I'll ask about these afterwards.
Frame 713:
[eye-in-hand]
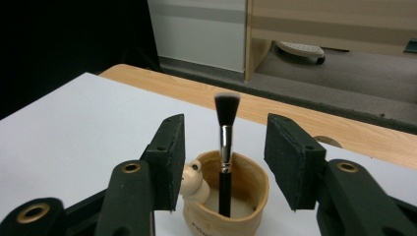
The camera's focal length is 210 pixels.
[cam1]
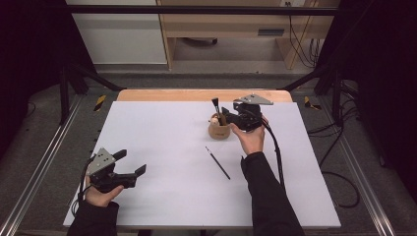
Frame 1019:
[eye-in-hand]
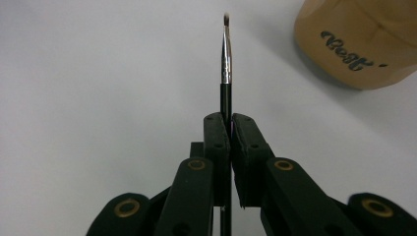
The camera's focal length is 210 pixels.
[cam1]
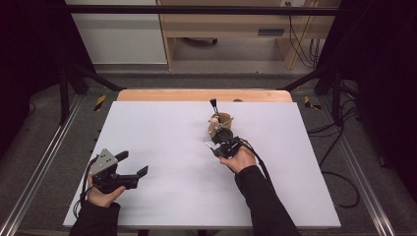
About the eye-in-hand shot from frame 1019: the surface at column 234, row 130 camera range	0.092 metres.
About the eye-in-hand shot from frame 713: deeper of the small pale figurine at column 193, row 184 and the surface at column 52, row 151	The surface at column 52, row 151.
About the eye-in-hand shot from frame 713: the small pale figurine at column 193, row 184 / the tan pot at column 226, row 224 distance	0.042 metres.
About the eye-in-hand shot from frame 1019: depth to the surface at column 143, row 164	0.154 metres.
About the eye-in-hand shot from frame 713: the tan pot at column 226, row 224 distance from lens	0.168 metres.
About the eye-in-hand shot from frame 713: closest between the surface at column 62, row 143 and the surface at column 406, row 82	The surface at column 62, row 143.
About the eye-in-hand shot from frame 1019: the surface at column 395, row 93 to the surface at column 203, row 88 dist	0.141 metres.
